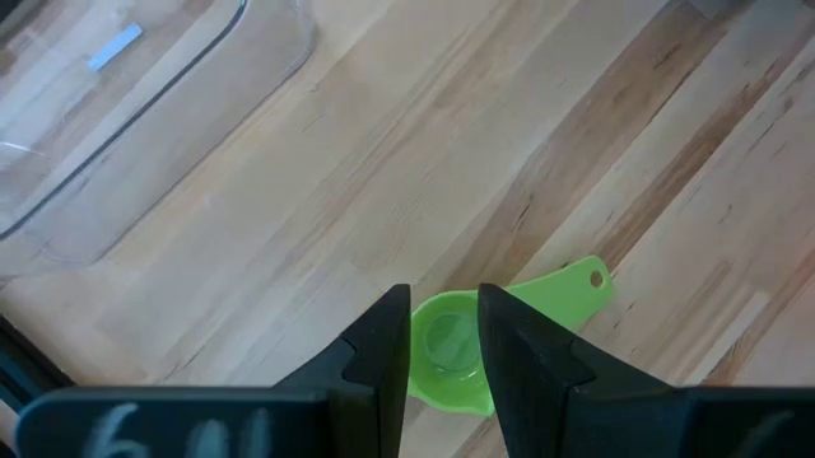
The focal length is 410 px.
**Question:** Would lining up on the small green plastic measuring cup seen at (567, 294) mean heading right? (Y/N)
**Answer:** Y

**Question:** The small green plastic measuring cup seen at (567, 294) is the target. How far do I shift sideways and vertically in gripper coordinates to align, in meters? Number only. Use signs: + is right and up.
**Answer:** (0.080, -0.059)

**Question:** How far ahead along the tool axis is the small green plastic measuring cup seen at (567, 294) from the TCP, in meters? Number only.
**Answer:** 0.113

